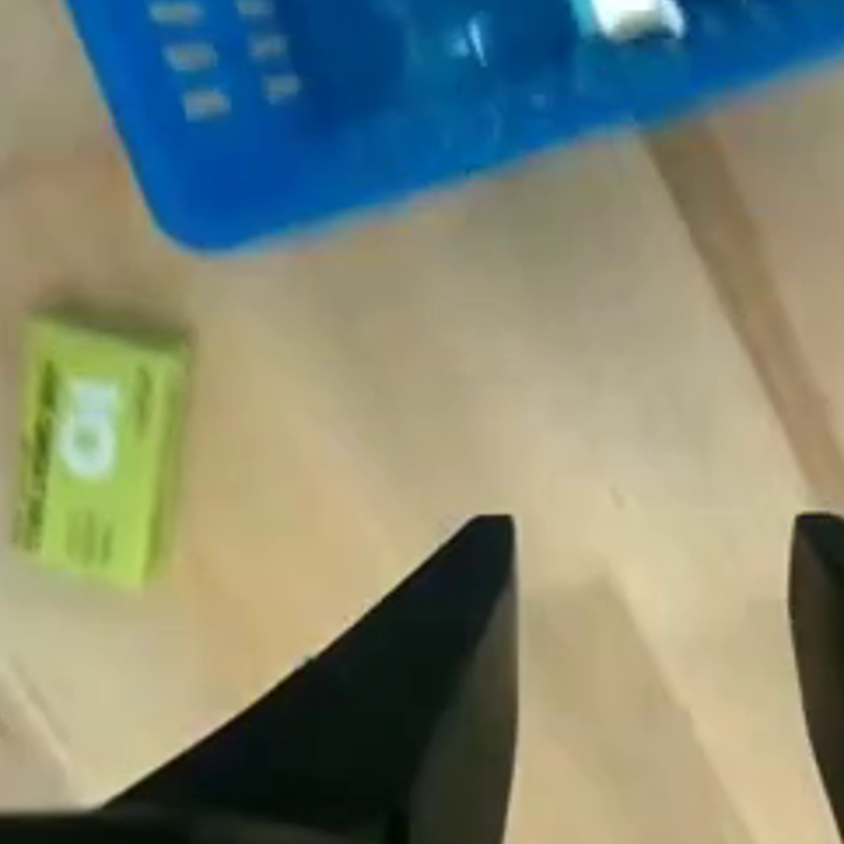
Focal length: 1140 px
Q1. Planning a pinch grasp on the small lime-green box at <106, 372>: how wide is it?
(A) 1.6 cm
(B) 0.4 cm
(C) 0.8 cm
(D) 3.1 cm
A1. D

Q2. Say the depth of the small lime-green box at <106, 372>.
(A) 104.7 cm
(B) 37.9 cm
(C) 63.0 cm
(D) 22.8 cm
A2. D

